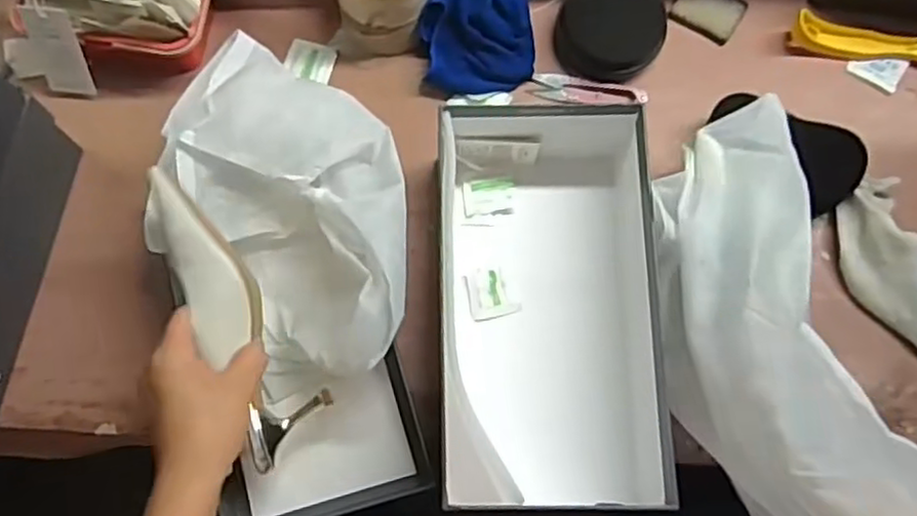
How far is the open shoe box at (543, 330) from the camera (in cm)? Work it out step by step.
Opposite edges: (556, 105), (558, 509)
Actual size ≈ 31.8 cm
Apparent size = √((558 - 556)² + (509 - 105)²) = 404 px
Focal length ≈ 700 px
Distance = focal length × actual size / apparent size = 700 × 31.8 / 404 = 55.1 cm
